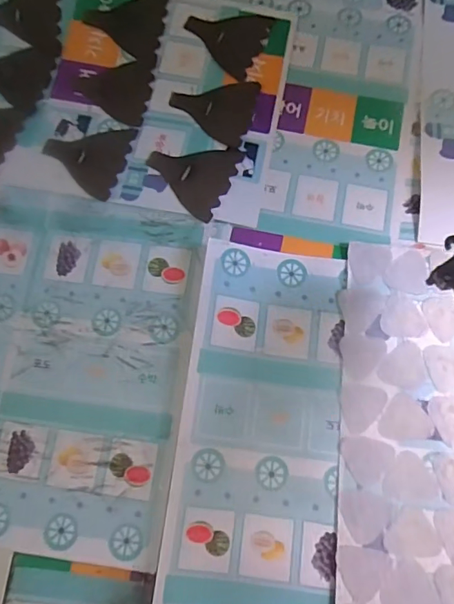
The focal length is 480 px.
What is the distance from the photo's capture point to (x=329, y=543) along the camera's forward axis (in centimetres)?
56.0

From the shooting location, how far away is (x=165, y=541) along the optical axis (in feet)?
1.844

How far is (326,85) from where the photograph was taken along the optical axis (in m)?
0.728

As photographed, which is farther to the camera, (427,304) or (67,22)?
(67,22)

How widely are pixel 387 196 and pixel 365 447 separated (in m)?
0.346

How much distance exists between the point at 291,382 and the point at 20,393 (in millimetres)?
355

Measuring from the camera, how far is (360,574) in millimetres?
547

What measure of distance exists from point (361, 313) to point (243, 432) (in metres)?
0.217

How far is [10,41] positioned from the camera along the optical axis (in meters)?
0.739

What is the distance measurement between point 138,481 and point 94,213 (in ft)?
1.200

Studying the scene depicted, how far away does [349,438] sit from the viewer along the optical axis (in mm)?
593

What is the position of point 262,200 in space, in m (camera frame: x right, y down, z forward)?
(0.050, -0.143, 0.674)

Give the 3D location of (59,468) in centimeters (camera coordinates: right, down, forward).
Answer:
(-20.9, 20.9, 59.8)

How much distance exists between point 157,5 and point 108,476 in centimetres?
69.5

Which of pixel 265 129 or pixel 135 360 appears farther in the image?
pixel 265 129

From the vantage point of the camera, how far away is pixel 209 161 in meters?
0.684

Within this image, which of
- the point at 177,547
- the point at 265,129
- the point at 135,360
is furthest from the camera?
the point at 265,129

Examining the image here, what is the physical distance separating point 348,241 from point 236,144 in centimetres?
21.4

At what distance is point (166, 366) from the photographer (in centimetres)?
61.5

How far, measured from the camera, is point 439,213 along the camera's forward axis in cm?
66.4

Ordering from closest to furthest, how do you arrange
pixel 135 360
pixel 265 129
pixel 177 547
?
pixel 177 547 < pixel 135 360 < pixel 265 129

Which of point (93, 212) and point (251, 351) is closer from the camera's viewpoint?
point (251, 351)

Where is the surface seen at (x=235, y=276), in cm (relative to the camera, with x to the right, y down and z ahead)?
(1.1, -3.4, 63.0)
